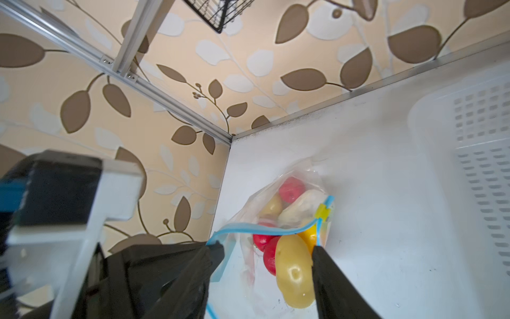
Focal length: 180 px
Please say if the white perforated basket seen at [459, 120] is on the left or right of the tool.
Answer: That's right.
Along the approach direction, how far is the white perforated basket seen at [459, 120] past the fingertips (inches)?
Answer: 6.9 inches or so.
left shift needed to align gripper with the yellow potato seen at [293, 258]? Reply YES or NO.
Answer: NO.
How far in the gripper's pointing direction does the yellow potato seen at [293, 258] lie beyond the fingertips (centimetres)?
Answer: Something like 10.8 centimetres.
